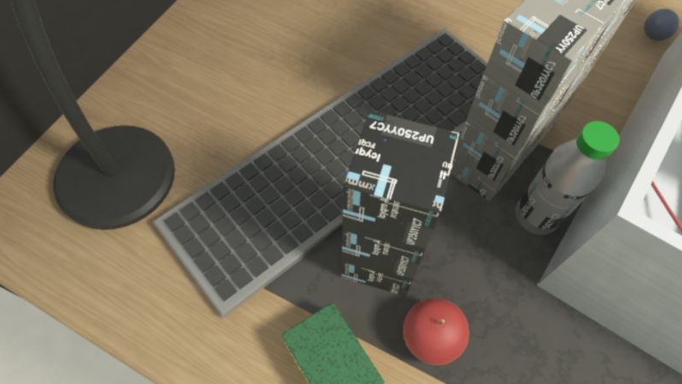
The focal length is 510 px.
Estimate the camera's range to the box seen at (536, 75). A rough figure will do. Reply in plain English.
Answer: It's 40cm away.
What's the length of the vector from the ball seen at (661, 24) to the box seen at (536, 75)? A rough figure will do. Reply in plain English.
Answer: It's about 38cm.
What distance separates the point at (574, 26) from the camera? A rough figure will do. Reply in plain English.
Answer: Looks like 38cm.
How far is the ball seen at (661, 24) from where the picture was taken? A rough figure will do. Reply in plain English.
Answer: It's roughly 65cm from the lens.
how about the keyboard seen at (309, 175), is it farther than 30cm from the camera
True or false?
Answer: true
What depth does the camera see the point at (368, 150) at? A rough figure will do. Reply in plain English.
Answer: That's 36cm.
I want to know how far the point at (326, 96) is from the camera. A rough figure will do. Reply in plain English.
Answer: About 64cm.
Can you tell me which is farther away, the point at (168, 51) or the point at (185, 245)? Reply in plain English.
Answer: Farther: the point at (168, 51)
